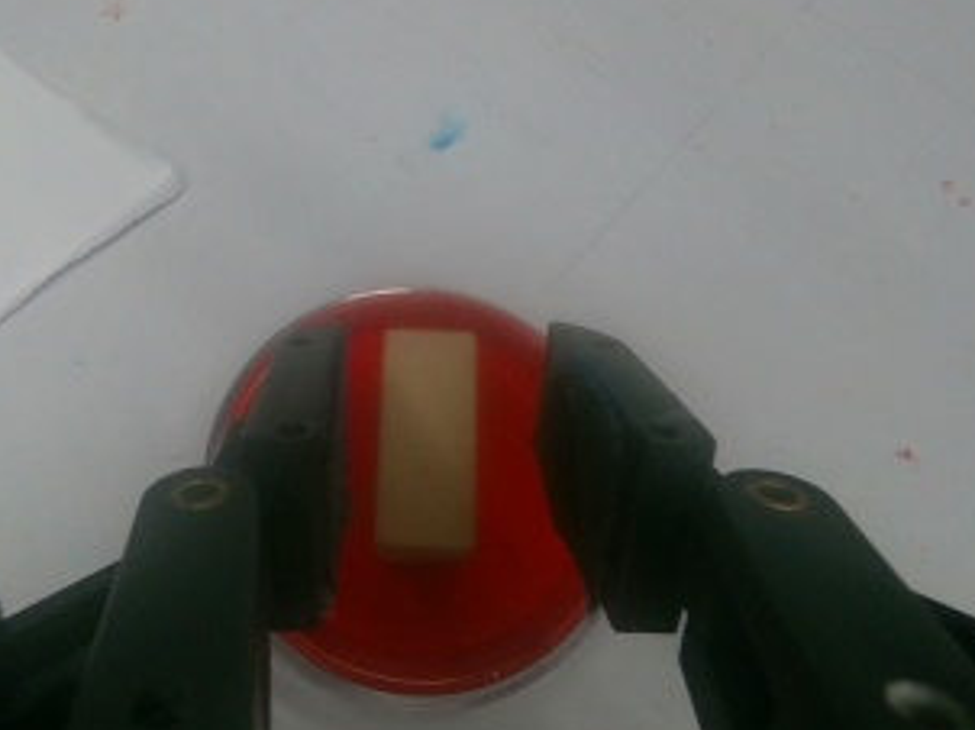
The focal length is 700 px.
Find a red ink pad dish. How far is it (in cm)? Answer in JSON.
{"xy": [460, 612], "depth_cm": 12.2}
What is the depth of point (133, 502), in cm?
13.8
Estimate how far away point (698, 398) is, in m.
0.157
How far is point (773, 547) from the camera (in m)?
0.062
